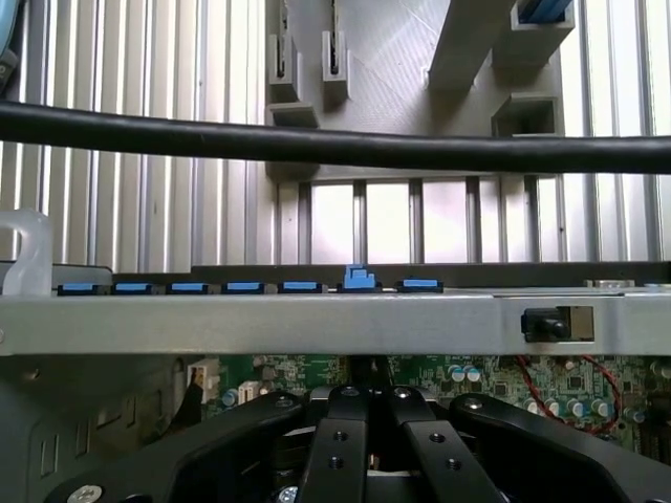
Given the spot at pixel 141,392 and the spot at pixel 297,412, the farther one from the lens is the spot at pixel 141,392.
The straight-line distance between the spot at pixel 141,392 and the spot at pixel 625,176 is 33.6 centimetres.
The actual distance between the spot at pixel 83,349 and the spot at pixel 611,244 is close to 31.0 centimetres.
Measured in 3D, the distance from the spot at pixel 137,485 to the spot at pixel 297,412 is 4.2 centimetres.
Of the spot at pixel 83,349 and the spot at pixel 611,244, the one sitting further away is the spot at pixel 611,244.
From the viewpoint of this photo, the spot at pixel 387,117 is 28.9 centimetres away.
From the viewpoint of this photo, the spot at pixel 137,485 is 7.3 centimetres away.
